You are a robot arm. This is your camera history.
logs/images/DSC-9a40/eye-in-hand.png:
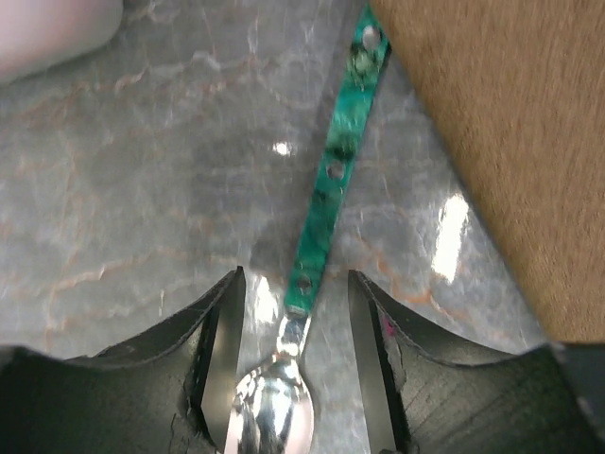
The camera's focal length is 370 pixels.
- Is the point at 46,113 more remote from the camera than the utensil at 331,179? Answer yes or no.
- Yes.
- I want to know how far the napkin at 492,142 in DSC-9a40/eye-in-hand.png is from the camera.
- Approximately 12.9 centimeters.
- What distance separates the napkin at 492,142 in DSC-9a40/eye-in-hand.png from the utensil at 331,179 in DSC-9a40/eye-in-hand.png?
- Approximately 5.8 centimeters.
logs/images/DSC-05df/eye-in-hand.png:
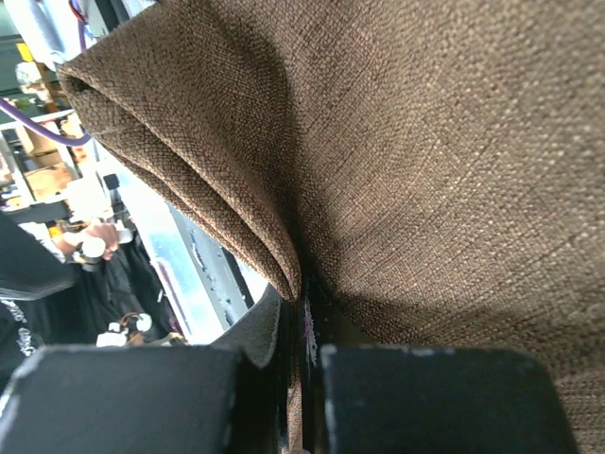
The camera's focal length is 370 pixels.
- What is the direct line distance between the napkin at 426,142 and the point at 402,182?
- Approximately 1.2 centimeters.
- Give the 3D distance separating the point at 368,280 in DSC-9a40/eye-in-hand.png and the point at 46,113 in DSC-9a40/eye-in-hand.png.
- Approximately 15.6 centimeters.
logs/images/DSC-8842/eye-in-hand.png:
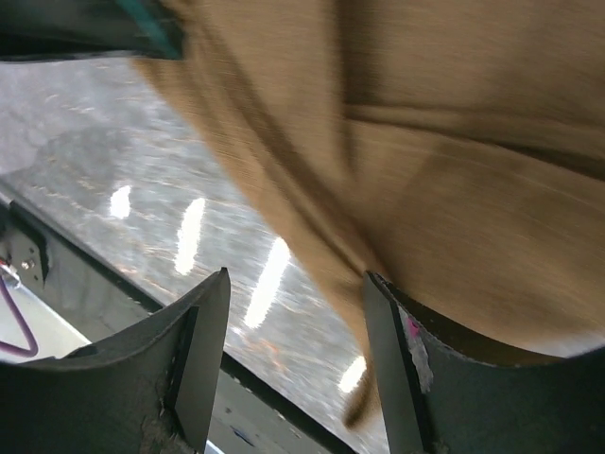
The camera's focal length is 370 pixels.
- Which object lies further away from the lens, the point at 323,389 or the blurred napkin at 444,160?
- The point at 323,389.
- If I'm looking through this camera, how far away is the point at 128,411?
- Approximately 6.2 centimeters.
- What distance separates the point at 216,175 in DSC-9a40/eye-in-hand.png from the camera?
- Approximately 15.5 centimeters.
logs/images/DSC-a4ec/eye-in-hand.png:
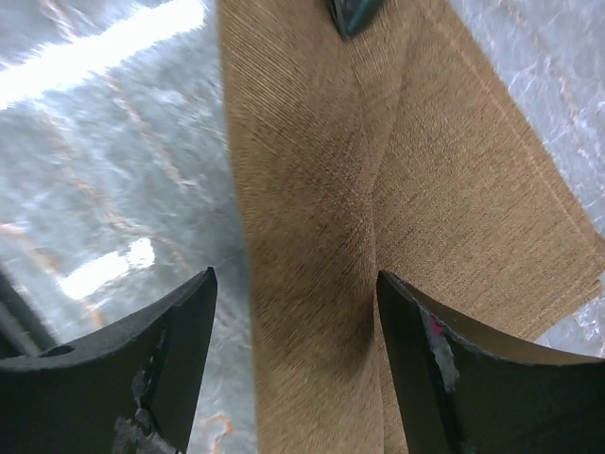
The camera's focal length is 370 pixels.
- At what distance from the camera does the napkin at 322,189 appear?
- Approximately 13.1 centimeters.
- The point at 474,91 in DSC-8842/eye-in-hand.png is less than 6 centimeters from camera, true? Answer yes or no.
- No.
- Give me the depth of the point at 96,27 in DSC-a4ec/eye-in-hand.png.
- Approximately 12.3 centimeters.
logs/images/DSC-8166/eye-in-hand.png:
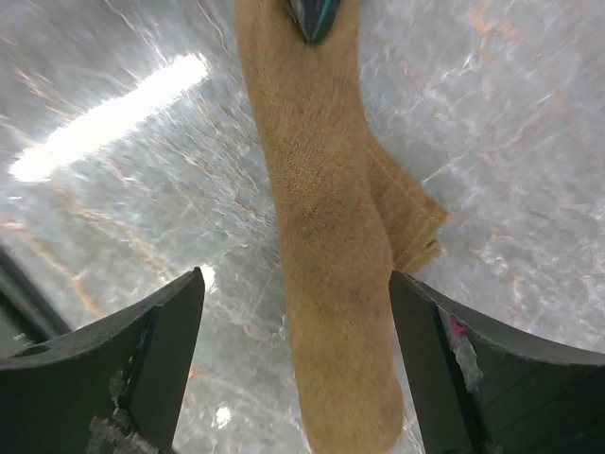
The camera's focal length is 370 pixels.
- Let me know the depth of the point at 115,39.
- Approximately 18.9 centimeters.
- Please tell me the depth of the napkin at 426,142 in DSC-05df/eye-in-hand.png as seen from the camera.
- Approximately 8.1 centimeters.
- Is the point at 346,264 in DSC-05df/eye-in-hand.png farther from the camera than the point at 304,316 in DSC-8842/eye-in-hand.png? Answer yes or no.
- No.
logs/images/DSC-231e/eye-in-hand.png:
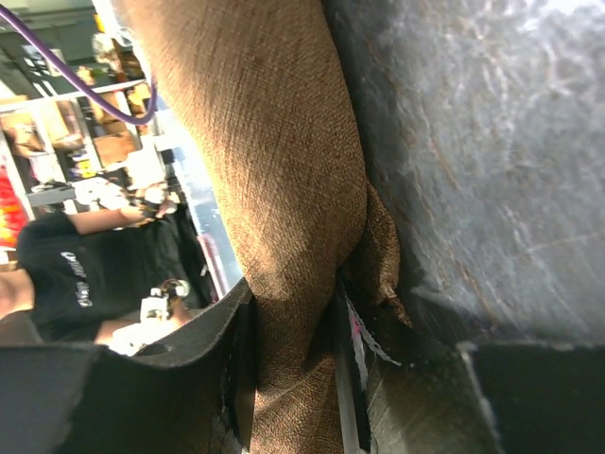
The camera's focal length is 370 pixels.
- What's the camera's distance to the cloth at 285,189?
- Approximately 9.7 centimeters.
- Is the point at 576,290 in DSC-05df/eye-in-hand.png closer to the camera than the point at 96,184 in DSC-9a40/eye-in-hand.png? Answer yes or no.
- Yes.
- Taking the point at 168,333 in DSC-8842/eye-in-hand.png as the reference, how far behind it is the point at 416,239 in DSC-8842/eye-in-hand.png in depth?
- Approximately 7.5 centimeters.
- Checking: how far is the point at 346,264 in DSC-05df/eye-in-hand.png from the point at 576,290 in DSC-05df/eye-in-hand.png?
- Approximately 5.9 centimeters.
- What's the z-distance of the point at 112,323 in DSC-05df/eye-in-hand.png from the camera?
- Approximately 103.6 centimeters.
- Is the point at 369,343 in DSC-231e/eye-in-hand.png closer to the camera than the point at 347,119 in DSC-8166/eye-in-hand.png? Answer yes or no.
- Yes.
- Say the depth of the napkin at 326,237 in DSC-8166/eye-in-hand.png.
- Approximately 18.9 centimeters.
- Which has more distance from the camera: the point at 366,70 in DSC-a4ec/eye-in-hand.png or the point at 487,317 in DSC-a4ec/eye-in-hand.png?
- The point at 487,317 in DSC-a4ec/eye-in-hand.png.
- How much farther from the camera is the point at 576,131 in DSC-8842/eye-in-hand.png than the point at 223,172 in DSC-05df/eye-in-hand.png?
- 2.6 centimeters.
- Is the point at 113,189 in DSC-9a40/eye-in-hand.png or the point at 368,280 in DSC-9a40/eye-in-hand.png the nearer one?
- The point at 368,280 in DSC-9a40/eye-in-hand.png.
